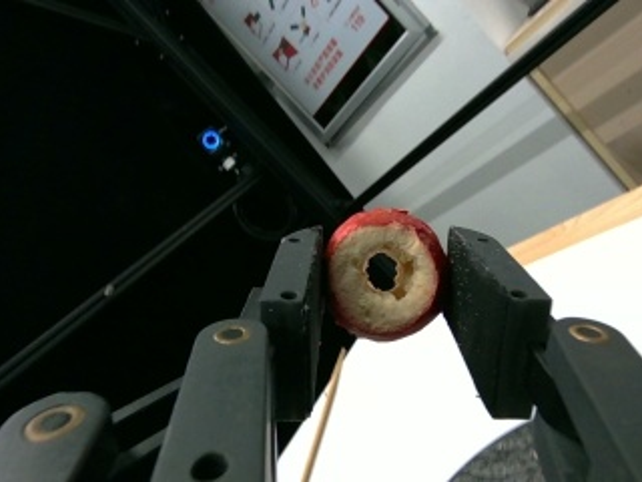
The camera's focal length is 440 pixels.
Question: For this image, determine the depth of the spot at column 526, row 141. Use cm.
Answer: 137.6cm.

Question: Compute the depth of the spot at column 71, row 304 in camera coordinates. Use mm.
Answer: Maybe 1167mm.

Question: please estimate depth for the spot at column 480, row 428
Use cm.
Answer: Estimated at 29.0cm.

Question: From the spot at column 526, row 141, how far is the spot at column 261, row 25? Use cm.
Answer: About 104.4cm, straight-line.

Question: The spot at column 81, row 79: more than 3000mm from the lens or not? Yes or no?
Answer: No

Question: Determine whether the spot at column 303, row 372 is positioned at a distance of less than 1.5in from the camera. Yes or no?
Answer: No

